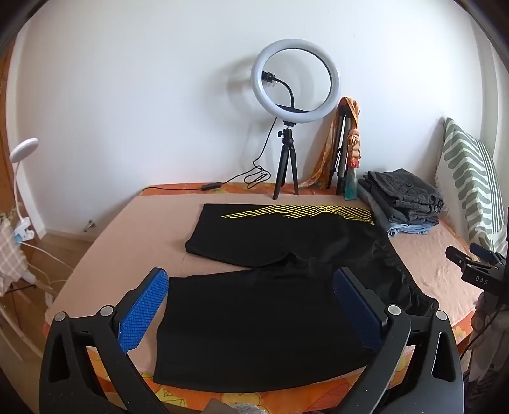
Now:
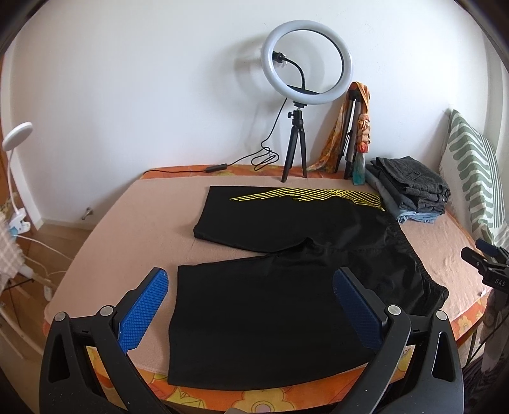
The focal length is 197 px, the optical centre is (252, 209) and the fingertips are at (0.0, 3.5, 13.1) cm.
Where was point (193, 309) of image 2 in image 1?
[181, 316]
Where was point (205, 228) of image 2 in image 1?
[197, 243]
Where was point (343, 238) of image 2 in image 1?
[329, 252]
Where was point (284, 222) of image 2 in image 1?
[271, 238]
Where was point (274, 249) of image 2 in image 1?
[259, 264]
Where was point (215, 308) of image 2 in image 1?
[201, 317]
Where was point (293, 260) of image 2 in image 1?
[275, 274]
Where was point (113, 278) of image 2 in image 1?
[110, 287]
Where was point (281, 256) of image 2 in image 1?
[265, 270]
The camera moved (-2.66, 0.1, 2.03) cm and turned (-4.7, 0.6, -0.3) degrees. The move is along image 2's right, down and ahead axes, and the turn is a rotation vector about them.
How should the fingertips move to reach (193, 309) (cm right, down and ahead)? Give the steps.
Match in image 1: (181, 316)
Lens distortion: too large to triangulate
Depth: about 22.2 cm
Right of the camera: about -7.6 cm
Down from the camera: about 12.8 cm
From the fingertips = (right, down, depth) - fingertips = (-7.6, 12.8, 22.2) - (0.0, 3.5, 13.1) = (-7.6, 9.3, 9.1) cm
Between the fingers? no
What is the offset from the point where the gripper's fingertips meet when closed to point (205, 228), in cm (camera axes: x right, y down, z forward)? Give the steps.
Match in image 1: (197, 243)
Lens distortion: too large to triangulate
Depth: about 34.9 cm
Right of the camera: about -8.5 cm
Down from the camera: about 3.5 cm
From the fingertips = (right, down, depth) - fingertips = (-8.5, 3.5, 34.9) - (0.0, 3.5, 13.1) = (-8.5, 0.0, 21.8) cm
Between the fingers? no
